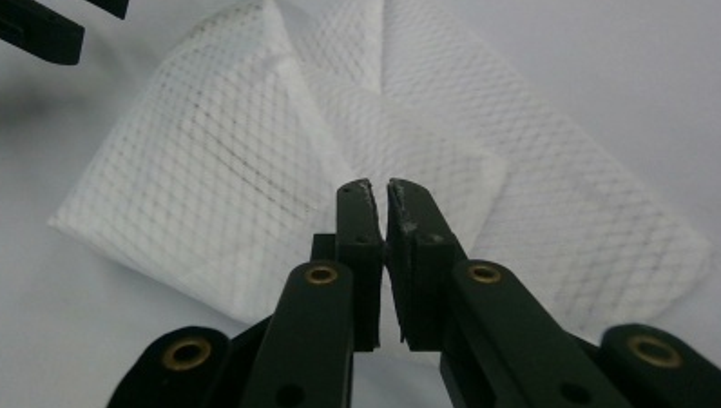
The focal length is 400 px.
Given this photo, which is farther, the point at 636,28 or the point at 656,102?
the point at 636,28

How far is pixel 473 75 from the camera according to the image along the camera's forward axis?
0.694ft

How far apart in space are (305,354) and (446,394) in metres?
0.110

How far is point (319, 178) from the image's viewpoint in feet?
0.593

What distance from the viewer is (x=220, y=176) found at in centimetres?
17.5

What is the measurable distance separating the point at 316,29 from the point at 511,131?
0.474 feet

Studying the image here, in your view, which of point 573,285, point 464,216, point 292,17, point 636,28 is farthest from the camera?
point 292,17

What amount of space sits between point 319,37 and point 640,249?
8.19 inches

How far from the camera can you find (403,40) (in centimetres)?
23.6

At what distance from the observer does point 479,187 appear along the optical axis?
7.07 inches

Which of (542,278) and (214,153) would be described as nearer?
(542,278)

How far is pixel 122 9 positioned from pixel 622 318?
0.295 metres

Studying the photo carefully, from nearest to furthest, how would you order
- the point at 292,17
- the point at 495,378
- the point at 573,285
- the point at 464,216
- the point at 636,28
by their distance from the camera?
the point at 495,378, the point at 573,285, the point at 464,216, the point at 636,28, the point at 292,17

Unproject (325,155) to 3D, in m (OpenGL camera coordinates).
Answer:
(-0.017, 0.023, -0.185)

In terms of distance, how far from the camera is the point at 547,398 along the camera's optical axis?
46 mm

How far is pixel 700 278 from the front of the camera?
146mm

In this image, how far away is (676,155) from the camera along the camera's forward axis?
6.75 inches

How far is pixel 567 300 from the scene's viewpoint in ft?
0.494

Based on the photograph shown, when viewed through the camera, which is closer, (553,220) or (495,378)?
(495,378)

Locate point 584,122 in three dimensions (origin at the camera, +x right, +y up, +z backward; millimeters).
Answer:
(107, 39, -188)

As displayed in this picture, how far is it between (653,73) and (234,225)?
213 mm

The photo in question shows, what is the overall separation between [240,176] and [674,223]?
18.1 centimetres

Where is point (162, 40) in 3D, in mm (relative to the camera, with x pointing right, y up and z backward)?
(-145, 119, -283)
